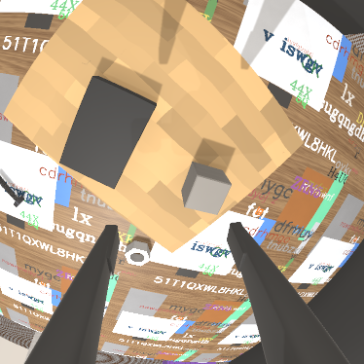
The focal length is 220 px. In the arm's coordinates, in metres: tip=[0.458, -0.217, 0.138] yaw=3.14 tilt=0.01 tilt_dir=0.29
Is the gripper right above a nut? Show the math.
Nut: at (137, 257)
Spot straight below the gripper: (167, 157)
Offset right in the image ≈ -0.042 m
Offset up in the image ≈ -0.152 m
Image right, in the arm's axes = (cos(yaw), sin(yaw)) = (cos(3.14), sin(3.14)) = (-1.000, 0.002)
Image up, in the arm's axes = (-sin(yaw), cos(yaw)) = (-0.002, -1.000)
Move = offset right × image right + offset up × image up = -0.042 × (-1.000, 0.002) + (-0.152) × (-0.002, -1.000) = (0.042, 0.152) m
Goal = tip + move = (0.458, -0.217) + (0.042, 0.152) = (0.500, -0.065) m
Length of the move = √(0.042² + 0.152²) = 0.158 m
Lined up (within 0.02 m)? 0.158 ≥ 0.02, so no
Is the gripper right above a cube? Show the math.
Cube: at (204, 188)
Spot straight below the gripper: (167, 157)
Offset right in the image ≈ 0.038 m
Offset up in the image ≈ -0.020 m
Image right, in the arm's axes = (cos(yaw), sin(yaw)) = (cos(3.14), sin(3.14)) = (-1.000, 0.002)
Image up, in the arm's axes = (-sin(yaw), cos(yaw)) = (-0.002, -1.000)
Move = offset right × image right + offset up × image up = 0.038 × (-1.000, 0.002) + (-0.020) × (-0.002, -1.000) = (-0.038, 0.020) m
Goal = tip + move = (0.458, -0.217) + (-0.038, 0.020) = (0.420, -0.197) m
Length of the move = √((-0.038)² + 0.020²) = 0.043 m
Lined up (within 0.02 m)? 0.043 ≥ 0.02, so no
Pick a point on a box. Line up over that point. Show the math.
Box: at (106, 130)
Spot straight below the gripper: (167, 157)
Offset right in the image ≈ -0.061 m
Offset up in the image ≈ 0.039 m
Image right, in the arm's axes = (cos(yaw), sin(yaw)) = (cos(3.14), sin(3.14)) = (-1.000, 0.002)
Image up, in the arm's axes = (-sin(yaw), cos(yaw)) = (-0.002, -1.000)
Move = offset right × image right + offset up × image up = -0.061 × (-1.000, 0.002) + 0.039 × (-0.002, -1.000) = (0.061, -0.039) m
Goal = tip + move = (0.458, -0.217) + (0.061, -0.039) = (0.519, -0.256) m
Length of the move = √(0.061² + (-0.039)²) = 0.072 m
Lined up before the move (within 0.02 m)? 0.072 ≥ 0.02, so no
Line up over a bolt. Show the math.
Bolt: at (11, 192)
Spot straight below the gripper: (167, 157)
Offset right in the image ≈ -0.217 m
Offset up in the image ≈ -0.041 m
Image right, in the arm's axes = (cos(yaw), sin(yaw)) = (cos(3.14), sin(3.14)) = (-1.000, 0.002)
Image up, in the arm's axes = (-sin(yaw), cos(yaw)) = (-0.002, -1.000)
Move = offset right × image right + offset up × image up = -0.217 × (-1.000, 0.002) + (-0.041) × (-0.002, -1.000) = (0.217, 0.041) m
Goal = tip + move = (0.458, -0.217) + (0.217, 0.041) = (0.675, -0.176) m
Length of the move = √(0.217² + 0.041²) = 0.221 m
Lined up before the move (within 0.02 m)? 0.221 ≥ 0.02, so no
